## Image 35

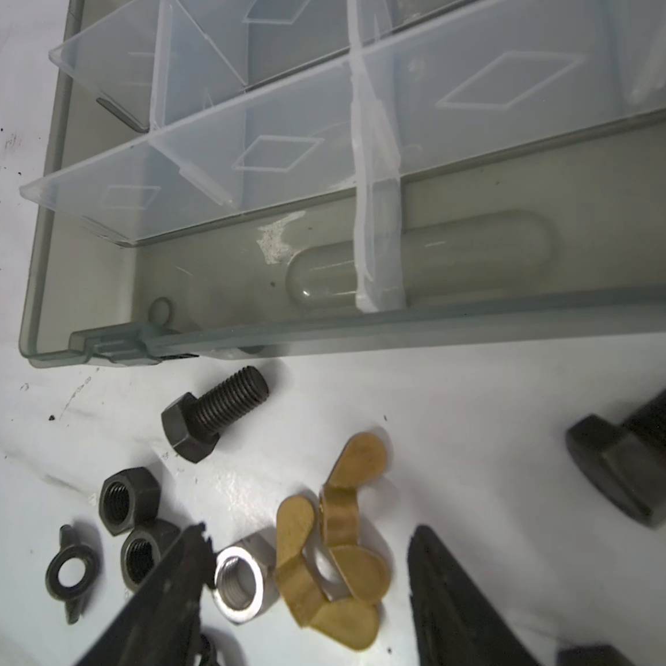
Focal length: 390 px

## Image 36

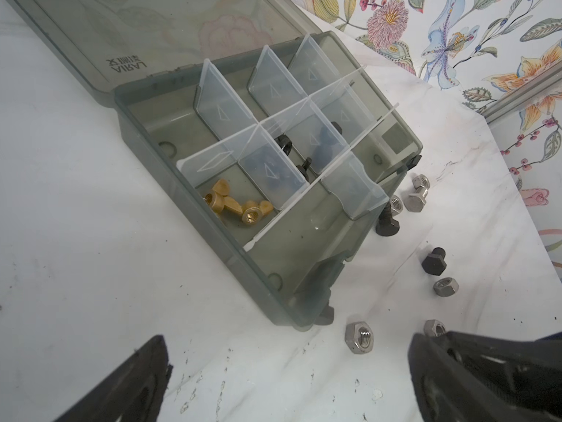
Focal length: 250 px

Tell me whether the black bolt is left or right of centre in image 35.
left

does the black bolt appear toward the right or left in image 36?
right

